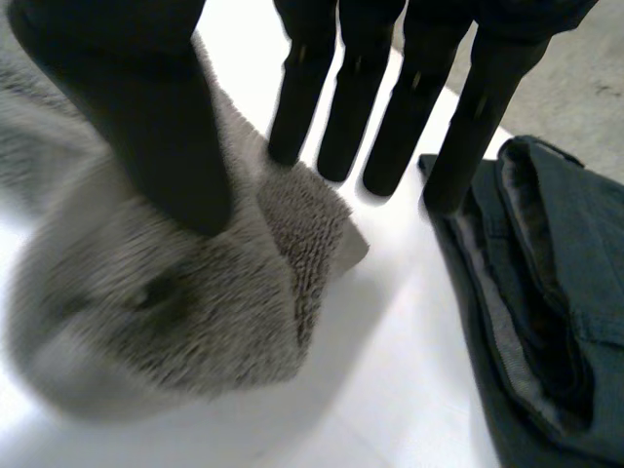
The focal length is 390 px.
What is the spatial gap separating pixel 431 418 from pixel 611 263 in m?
0.13

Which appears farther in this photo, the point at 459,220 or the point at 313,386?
the point at 459,220

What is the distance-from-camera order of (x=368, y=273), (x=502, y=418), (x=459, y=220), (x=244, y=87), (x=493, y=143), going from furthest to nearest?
1. (x=493, y=143)
2. (x=244, y=87)
3. (x=459, y=220)
4. (x=368, y=273)
5. (x=502, y=418)

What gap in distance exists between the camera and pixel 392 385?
175 mm

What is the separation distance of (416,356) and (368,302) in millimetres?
35

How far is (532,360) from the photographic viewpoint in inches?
7.65

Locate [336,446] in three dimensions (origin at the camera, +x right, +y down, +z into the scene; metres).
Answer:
(0.011, 0.082, 0.146)

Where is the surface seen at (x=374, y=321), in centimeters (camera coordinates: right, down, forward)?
(3.4, 4.6, 19.5)

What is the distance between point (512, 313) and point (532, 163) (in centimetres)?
9.4

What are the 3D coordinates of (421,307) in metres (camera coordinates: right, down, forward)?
(0.064, 0.043, 0.216)

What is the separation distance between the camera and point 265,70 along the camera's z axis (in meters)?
0.34

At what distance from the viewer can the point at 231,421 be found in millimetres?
135

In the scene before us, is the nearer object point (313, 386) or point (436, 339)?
point (313, 386)

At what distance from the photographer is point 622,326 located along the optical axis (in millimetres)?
168

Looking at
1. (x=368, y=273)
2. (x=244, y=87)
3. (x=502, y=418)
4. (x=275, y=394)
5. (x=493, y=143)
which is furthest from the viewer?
(x=493, y=143)

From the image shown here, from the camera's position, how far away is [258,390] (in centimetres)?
14.6

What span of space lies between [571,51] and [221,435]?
0.60 meters

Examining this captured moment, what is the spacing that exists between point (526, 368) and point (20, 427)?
0.21 m

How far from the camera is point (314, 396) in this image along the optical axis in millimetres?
154

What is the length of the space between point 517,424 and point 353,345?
0.269 feet

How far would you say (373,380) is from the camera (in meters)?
0.17

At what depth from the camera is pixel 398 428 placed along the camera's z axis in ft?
0.53

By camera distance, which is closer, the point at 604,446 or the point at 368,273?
the point at 604,446
